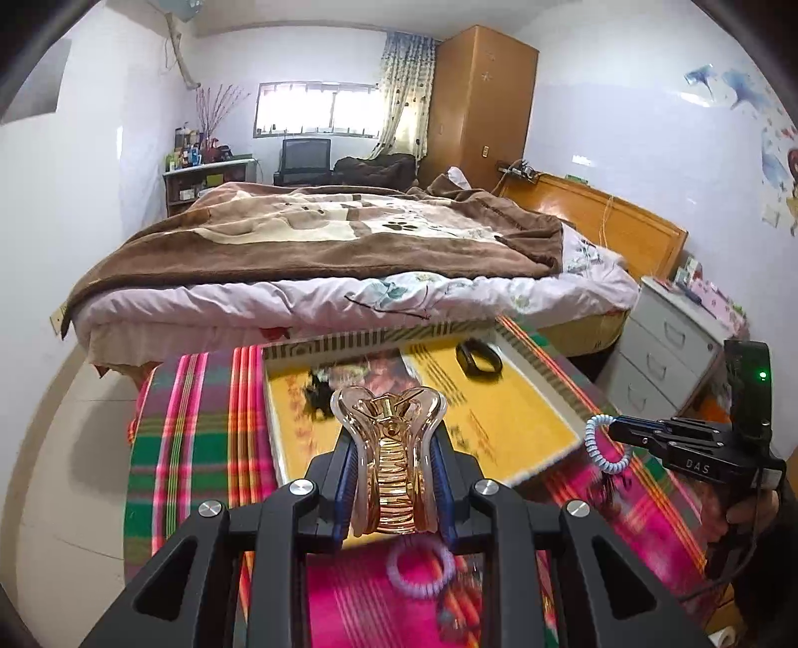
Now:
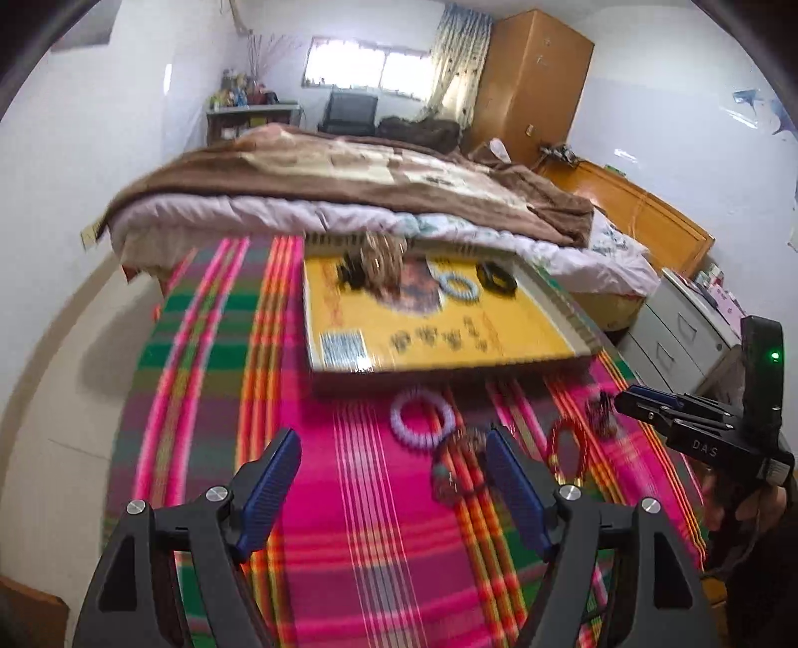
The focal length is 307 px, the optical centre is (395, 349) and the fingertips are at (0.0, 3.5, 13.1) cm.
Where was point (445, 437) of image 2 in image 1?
[447, 582]
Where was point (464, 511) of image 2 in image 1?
[472, 640]
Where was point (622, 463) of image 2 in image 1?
[631, 538]
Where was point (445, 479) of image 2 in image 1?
[450, 624]
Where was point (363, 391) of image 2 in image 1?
[355, 549]
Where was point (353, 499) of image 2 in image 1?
out of view
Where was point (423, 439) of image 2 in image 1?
[424, 589]
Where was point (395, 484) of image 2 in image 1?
[403, 635]
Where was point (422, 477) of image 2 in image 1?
[429, 624]
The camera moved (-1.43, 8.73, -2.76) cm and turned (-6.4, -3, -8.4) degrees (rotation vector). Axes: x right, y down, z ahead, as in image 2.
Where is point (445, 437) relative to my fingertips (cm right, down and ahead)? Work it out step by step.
In image 1: (447, 582)
Lens distortion: too large to triangulate
Depth by eye ≈ 21.5 cm
Right of the camera ≈ 3.6 cm
Down from the camera ≈ 6.4 cm
Offset = (right, down, depth) - fingertips = (3.6, 6.4, 21.5) - (0.0, 3.5, 13.1) = (3.6, 2.9, 8.4) cm
If I closed now, would that point be between the fingertips? no
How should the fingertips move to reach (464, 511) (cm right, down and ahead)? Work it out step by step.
In image 1: (472, 640)
Lens distortion: too large to triangulate
Depth by eye ≈ 18.3 cm
Right of the camera ≈ 4.7 cm
Down from the camera ≈ 10.9 cm
Offset = (right, down, depth) - fingertips = (4.7, 10.9, 18.3) - (0.0, 3.5, 13.1) = (4.7, 7.4, 5.2) cm
If I closed now, would that point be between the fingertips? no
